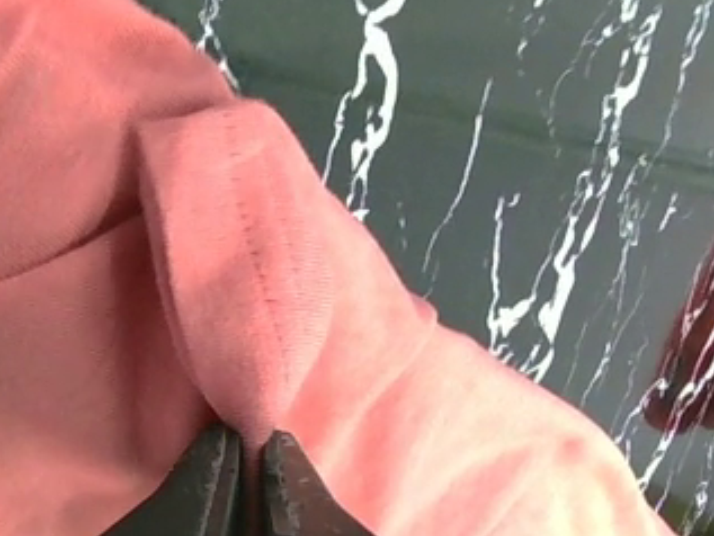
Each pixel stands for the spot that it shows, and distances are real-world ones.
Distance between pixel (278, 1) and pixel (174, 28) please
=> 1.0 in
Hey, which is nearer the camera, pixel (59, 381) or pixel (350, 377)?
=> pixel (59, 381)
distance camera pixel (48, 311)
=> 5.6 in
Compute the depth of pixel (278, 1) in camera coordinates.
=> 7.0 in
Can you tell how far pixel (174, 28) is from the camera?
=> 6.3 in
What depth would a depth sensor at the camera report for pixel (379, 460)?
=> 9.0 in
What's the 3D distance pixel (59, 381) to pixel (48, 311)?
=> 0.5 in
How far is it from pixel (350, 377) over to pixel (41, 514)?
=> 3.0 in
